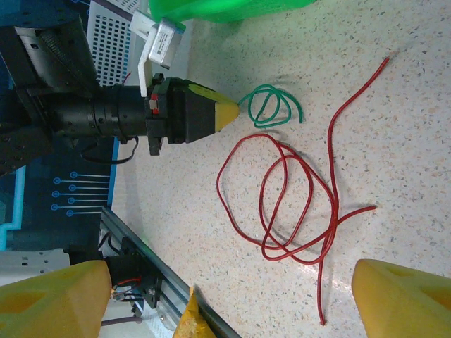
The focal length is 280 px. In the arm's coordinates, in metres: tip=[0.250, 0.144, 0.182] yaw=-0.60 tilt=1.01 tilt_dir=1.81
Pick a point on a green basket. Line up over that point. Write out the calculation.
Green basket: pixel (216, 10)
Where the gripper would land: (409, 238)
Error right in the picture ~ -0.109 m
Error up in the picture ~ 0.207 m
Picture right, in the arm's axes = (cos(yaw), sin(yaw)) = (cos(-0.60), sin(-0.60)) = (0.825, -0.565)
Picture up, in the arm's axes = (-sin(yaw), cos(yaw)) = (0.565, 0.825)
Move = error right * picture right + error up * picture up = -0.109 * (0.825, -0.565) + 0.207 * (0.565, 0.825) = (0.027, 0.232) m
Goal = tip + move = (0.250, 0.144) + (0.027, 0.232) = (0.277, 0.376) m
Length of the move = sqrt(0.027**2 + 0.232**2) = 0.234 m
Lined up before moving (within 0.02 m)? 0.234 >= 0.02, so no
